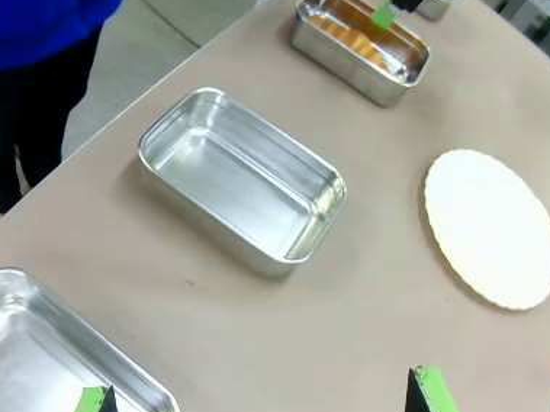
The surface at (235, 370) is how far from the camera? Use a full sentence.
The depth of the surface at (235, 370) is 43.7 cm.
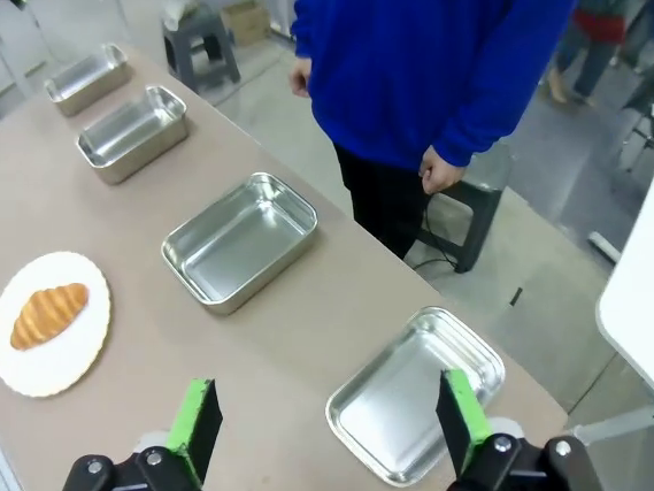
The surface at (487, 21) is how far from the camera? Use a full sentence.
The depth of the surface at (487, 21) is 50.0 cm.
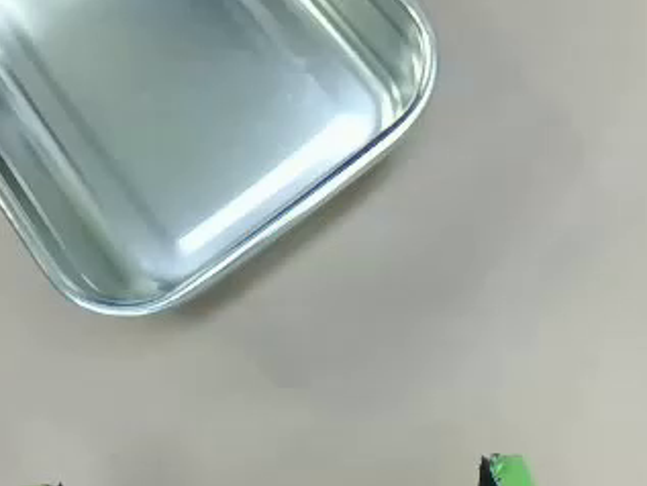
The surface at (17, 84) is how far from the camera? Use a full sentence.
The depth of the surface at (17, 84) is 25.6 cm.
